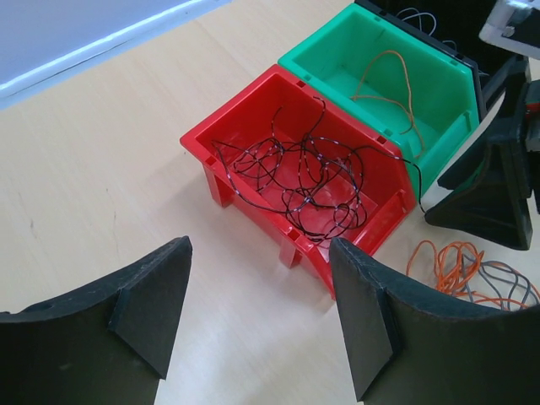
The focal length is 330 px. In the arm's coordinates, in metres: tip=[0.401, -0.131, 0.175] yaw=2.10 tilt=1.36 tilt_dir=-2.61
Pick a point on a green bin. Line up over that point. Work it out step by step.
Green bin: at (332, 59)
Going straight down, the gripper lands at: (267, 306)
Error right in the picture: about 0.074 m
Error up in the picture: about 0.261 m
Picture right, in the arm's axes = (cos(yaw), sin(yaw)) = (cos(2.10), sin(2.10)) = (-0.505, 0.863)
Picture up, in the arm's axes = (-sin(yaw), cos(yaw)) = (-0.863, -0.505)
Move = error right * picture right + error up * picture up = 0.074 * (-0.505, 0.863) + 0.261 * (-0.863, -0.505) = (-0.263, -0.068) m
Goal = tip + move = (0.401, -0.131) + (-0.263, -0.068) = (0.138, -0.199) m
Length of the move = sqrt((-0.263)^2 + (-0.068)^2) = 0.272 m
Lined up already (within 0.02 m)? 0.272 >= 0.02, so no
